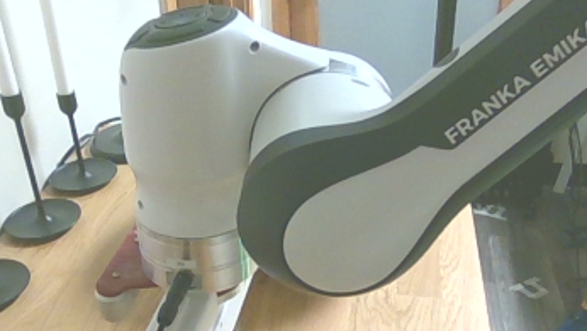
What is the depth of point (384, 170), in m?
0.31
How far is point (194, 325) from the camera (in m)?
0.43
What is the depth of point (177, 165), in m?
0.40
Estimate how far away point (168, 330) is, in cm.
40.9
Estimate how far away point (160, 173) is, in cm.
40.5
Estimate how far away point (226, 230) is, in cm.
42.8
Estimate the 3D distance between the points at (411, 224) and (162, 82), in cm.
15.8
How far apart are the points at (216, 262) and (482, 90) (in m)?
0.20
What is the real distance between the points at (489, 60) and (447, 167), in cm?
5.2
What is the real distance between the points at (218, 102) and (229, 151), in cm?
3.3
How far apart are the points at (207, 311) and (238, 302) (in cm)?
9.3
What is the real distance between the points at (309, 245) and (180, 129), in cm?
11.2
